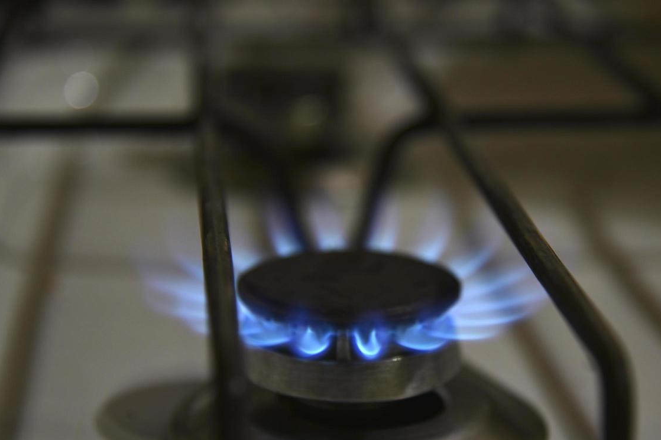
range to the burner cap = 36.5 centimetres
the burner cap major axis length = 5.4 centimetres
